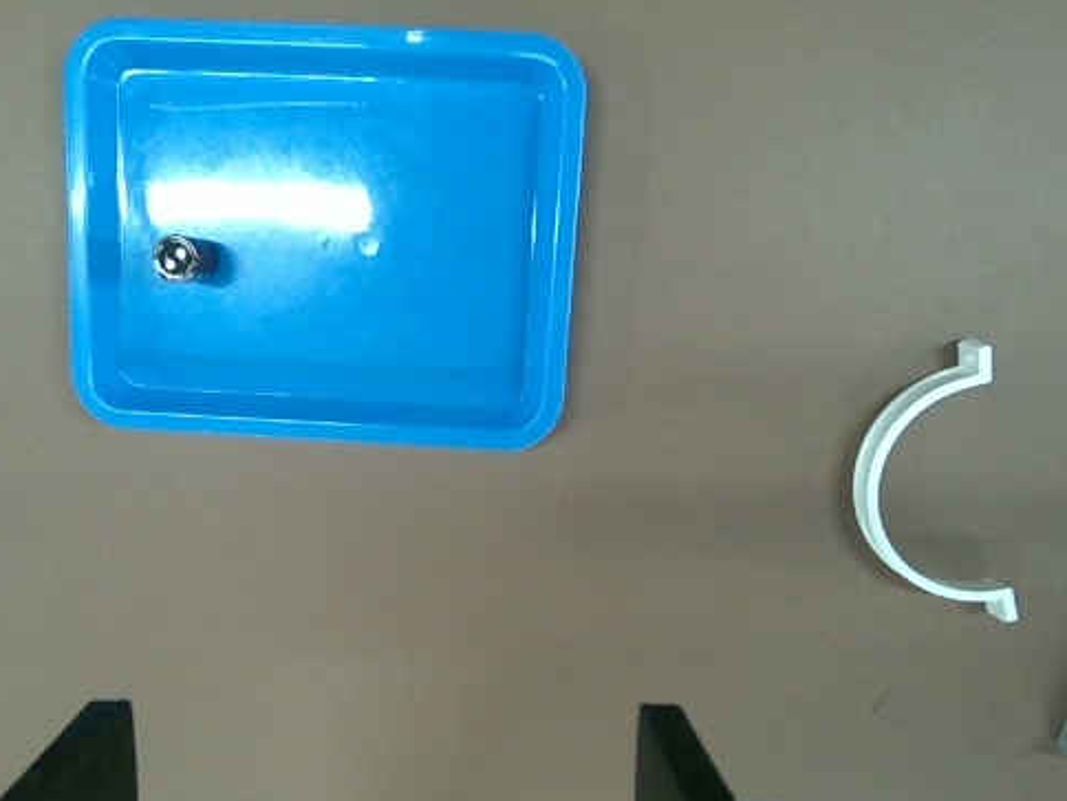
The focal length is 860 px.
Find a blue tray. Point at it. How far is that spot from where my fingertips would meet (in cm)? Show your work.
Where the fingertips would meet: pixel (385, 752), depth ~ 16.4 cm
Blue tray: pixel (322, 215), depth ~ 58.1 cm
Forward = object depth - fingertip depth = 58.1 - 16.4 = 41.7 cm
Right of the fingertips ~ -6.9 cm
Down from the fingertips ~ -20.7 cm
Distance = sqrt(forward**2 + right**2 + down**2) = sqrt(41.7**2 + (-6.9)**2 + (-20.7)**2) = 47.1 cm
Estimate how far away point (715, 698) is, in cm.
63.4
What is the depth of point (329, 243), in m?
0.58
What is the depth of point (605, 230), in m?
0.57
